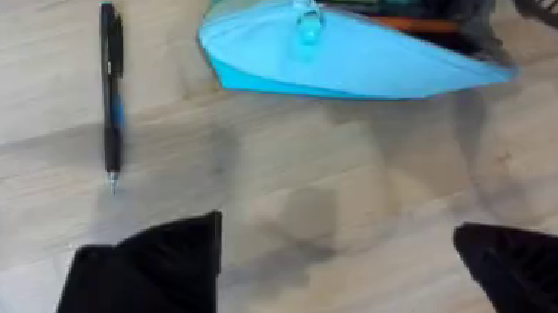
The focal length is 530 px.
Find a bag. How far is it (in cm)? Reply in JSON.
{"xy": [371, 51], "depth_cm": 36.7}
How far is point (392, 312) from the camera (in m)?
0.456
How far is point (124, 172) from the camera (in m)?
0.411
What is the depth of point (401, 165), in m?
0.455
